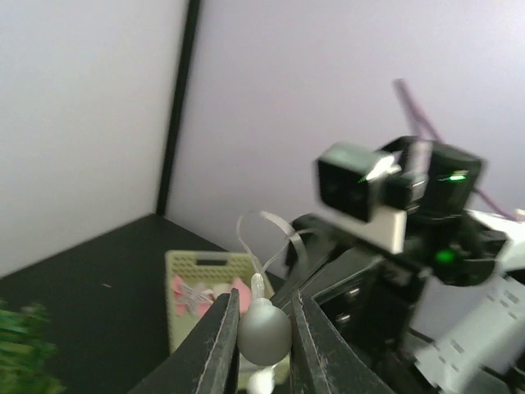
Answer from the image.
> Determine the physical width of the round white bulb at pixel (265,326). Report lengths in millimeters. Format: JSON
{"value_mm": 15}
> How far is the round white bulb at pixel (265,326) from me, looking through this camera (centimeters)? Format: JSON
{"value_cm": 8.1}
